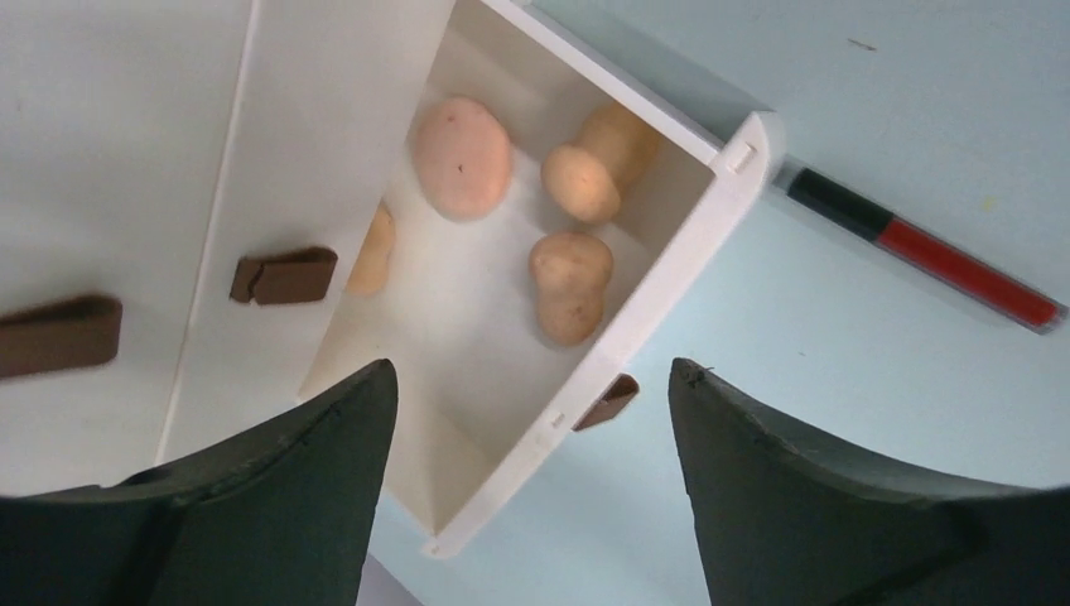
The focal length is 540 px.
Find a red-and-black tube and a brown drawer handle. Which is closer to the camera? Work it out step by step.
Red-and-black tube: pixel (856, 213), depth ≈ 20.9 cm
Brown drawer handle: pixel (57, 335), depth ≈ 14.4 cm
Comparison: 14.4 < 20.9
Answer: brown drawer handle
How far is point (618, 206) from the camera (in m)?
0.233
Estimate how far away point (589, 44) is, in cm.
24.7
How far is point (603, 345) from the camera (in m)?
0.203
